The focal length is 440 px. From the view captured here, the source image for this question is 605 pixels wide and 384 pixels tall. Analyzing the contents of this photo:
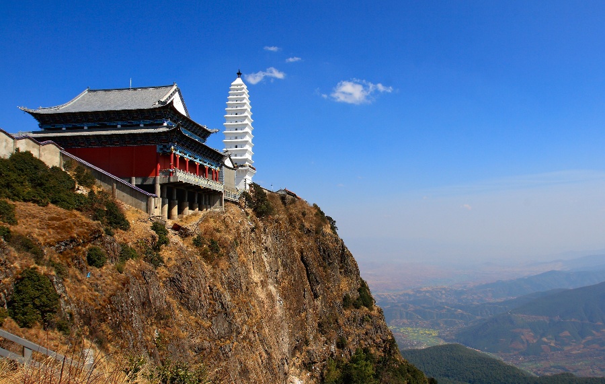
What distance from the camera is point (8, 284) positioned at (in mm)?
17438

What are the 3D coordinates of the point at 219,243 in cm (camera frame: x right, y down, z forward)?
(-711, 444, 3734)

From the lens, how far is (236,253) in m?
39.6

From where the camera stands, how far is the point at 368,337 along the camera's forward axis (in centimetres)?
6147

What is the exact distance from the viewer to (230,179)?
4956 cm

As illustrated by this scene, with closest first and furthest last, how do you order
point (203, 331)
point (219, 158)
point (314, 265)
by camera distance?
point (203, 331) < point (219, 158) < point (314, 265)

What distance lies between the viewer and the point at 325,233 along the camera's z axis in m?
62.7

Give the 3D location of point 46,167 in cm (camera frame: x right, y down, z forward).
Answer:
(-1530, -144, 2600)

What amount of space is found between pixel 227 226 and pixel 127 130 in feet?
40.1

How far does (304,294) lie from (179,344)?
2868 cm

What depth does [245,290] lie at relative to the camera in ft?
128

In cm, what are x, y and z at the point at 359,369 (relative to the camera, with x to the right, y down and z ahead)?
(677, 2090, 5131)

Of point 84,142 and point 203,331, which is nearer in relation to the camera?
point 203,331

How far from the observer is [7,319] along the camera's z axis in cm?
1664

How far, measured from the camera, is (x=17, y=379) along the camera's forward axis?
32.5 feet

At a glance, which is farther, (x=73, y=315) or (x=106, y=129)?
(x=106, y=129)

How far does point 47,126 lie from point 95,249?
68.0ft

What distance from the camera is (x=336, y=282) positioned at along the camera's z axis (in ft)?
202

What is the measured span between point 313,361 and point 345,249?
2109cm

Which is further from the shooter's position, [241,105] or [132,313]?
[241,105]

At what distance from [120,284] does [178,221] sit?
490 inches

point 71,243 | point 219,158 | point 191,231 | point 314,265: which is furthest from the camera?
point 314,265

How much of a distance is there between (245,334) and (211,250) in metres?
7.41
